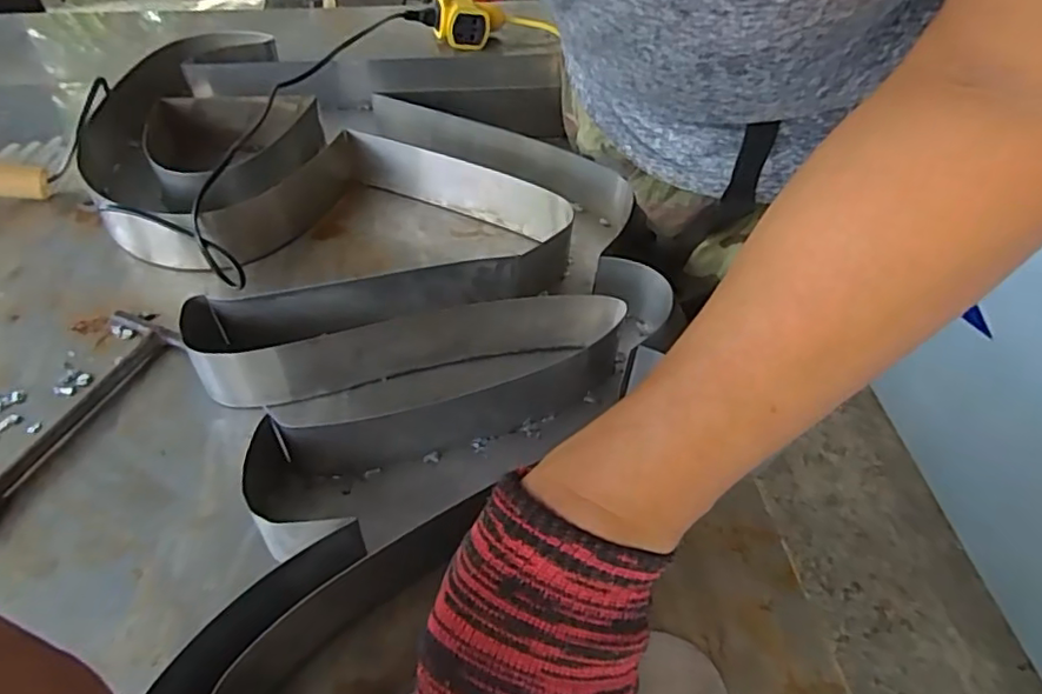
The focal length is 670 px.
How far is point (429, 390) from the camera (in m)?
0.411
